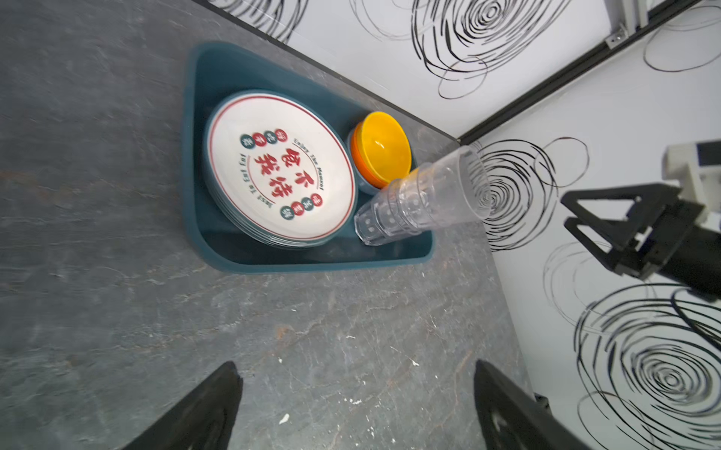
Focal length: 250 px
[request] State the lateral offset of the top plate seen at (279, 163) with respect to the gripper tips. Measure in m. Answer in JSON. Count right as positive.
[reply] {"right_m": -0.099}
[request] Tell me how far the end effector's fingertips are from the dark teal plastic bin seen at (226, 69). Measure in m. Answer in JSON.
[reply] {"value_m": 0.339}
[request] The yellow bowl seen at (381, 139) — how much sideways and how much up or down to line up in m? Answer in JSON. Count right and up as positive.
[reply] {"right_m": 0.046, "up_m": 0.021}
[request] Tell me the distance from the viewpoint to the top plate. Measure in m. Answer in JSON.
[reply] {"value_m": 0.329}
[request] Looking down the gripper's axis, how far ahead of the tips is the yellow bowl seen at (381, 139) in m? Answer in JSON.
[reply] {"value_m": 0.395}
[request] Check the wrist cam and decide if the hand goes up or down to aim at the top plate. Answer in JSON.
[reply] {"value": "up"}
